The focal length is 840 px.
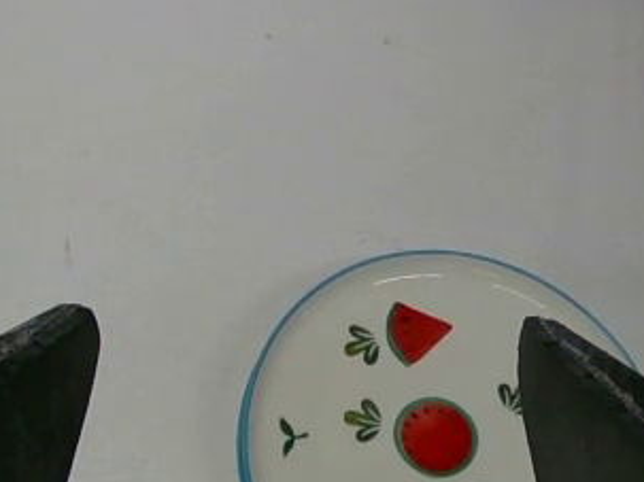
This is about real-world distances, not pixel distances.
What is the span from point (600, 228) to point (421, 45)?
177 mm

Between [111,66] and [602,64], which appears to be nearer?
[111,66]

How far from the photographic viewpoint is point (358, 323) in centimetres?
42.9

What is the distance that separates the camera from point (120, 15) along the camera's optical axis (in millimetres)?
551

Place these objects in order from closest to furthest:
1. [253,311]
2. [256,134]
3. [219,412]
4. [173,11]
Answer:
[219,412]
[253,311]
[256,134]
[173,11]

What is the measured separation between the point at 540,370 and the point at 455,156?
0.402 m

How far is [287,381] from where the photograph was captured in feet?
1.326

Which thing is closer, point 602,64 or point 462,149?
point 462,149

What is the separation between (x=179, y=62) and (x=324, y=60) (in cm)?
9.5

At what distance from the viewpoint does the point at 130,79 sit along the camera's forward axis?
1.709 feet

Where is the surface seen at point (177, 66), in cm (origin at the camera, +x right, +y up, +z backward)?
(-9.2, 11.1, -53.3)

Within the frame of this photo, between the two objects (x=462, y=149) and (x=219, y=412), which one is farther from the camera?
(x=462, y=149)

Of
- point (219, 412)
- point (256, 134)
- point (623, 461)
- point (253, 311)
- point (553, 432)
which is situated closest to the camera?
point (623, 461)

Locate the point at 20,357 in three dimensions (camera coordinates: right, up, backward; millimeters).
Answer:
(-42, -16, -118)

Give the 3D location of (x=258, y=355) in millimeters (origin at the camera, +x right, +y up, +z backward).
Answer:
(-33, -58, -428)

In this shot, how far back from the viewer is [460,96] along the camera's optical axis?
21.85 inches

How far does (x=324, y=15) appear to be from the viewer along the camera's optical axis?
580 mm

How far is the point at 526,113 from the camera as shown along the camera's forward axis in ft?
1.822

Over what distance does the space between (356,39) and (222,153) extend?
0.460ft

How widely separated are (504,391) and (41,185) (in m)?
0.274

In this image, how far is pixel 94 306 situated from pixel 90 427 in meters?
0.065

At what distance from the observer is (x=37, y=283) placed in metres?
0.432

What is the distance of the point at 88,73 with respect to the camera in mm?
518
